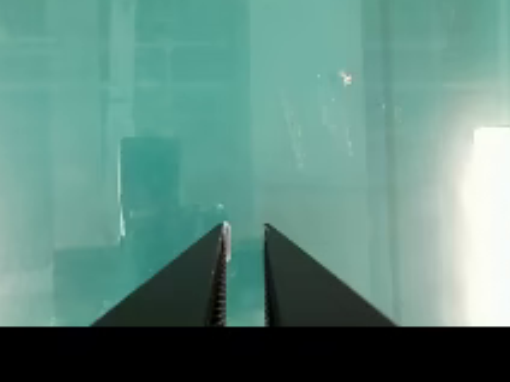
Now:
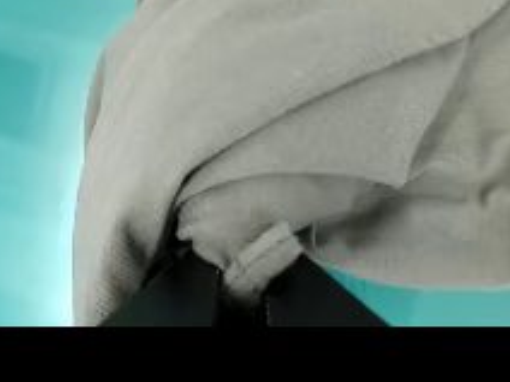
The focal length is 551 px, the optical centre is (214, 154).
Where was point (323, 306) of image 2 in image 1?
on the gripper
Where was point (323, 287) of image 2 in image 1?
on the gripper
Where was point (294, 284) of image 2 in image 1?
on the gripper
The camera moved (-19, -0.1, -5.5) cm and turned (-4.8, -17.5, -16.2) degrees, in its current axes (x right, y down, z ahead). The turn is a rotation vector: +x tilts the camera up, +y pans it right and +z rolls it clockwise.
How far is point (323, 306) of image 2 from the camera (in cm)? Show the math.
Same point in image 1: it moves with the camera, so can't triangulate
Depth by eye ≈ 11.1 cm
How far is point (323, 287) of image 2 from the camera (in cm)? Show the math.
Same point in image 1: it moves with the camera, so can't triangulate
Depth by eye ≈ 12.0 cm
